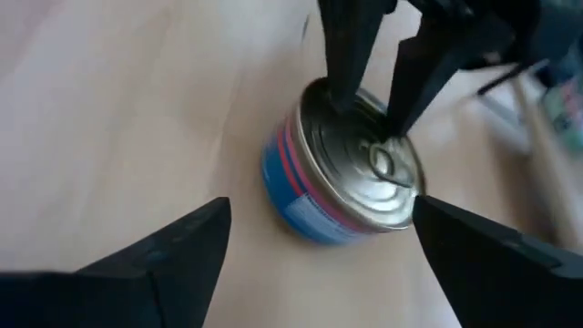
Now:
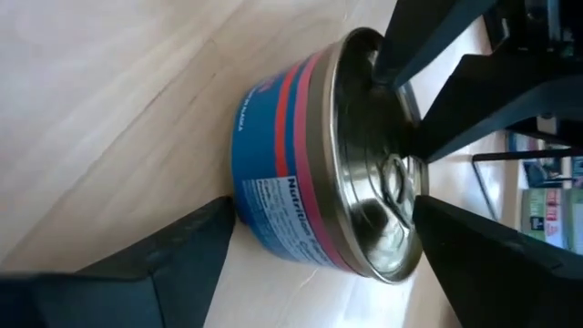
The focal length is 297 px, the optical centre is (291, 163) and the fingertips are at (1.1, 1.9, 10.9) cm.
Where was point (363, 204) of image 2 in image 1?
[361, 190]
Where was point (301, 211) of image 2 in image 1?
[322, 211]
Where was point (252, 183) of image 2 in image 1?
[289, 207]
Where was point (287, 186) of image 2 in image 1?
[306, 199]
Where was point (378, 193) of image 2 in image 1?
[372, 177]
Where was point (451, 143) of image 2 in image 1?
[411, 114]
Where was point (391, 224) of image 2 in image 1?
[392, 191]
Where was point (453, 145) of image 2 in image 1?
[413, 114]
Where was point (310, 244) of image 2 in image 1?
[339, 228]
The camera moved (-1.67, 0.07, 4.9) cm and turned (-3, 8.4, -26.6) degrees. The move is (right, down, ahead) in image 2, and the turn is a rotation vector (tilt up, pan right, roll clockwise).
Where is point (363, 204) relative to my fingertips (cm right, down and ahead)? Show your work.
Match in image 1: (361, 190)
Lens distortion: small
Without the rotation = (361, 190) rotated by (3, -8.4, 26.6) degrees = (302, 192)
Shift in x = 302 - 363 = -61 px
Pixels from centre = 302 - 291 = 11 px
Depth = (focal length * move right - pixels from centre * move ahead) / shift = (297 * (-1.67) - 11 * 4.9) / (-61) = (-495.99 - 53.9) / (-61) = -549.89 / (-61) = 9.0 cm
Right of the camera = (x - centre x) * depth / focal length = (363 - 291) * 9.0 / 297 = 2.2 cm
Down from the camera = (y - centre y) * depth / focal length = (204 - 163) * 9.0 / 297 = 1.2 cm
Offset = (right, down, depth) - fingertips = (2.2, 1.2, 9.0) - (1.1, 1.9, 10.9) = (1.1, -0.7, -1.9) cm
Between the fingers? maybe
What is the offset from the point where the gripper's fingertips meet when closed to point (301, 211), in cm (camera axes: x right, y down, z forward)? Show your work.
Match in image 1: (322, 211)
Lens distortion: small
Without the rotation = (322, 211) rotated by (3, -8.4, 26.6) degrees = (259, 195)
Shift in x = 259 - 301 = -42 px
Pixels from centre = 259 - 291 = -32 px
Depth = (focal length * move right - pixels from centre * move ahead) / shift = (297 * (-1.67) - (-32) * 4.9) / (-42) = (-495.99 - (-156.8)) / (-42) = -339.19 / (-42) = 8.1 cm
Right of the camera = (x - centre x) * depth / focal length = (301 - 291) * 8.1 / 297 = 0.3 cm
Down from the camera = (y - centre y) * depth / focal length = (211 - 163) * 8.1 / 297 = 1.3 cm
Offset = (right, down, depth) - fingertips = (0.3, 1.3, 8.1) - (1.1, 1.9, 10.9) = (-0.8, -0.6, -2.8) cm
Between the fingers? maybe
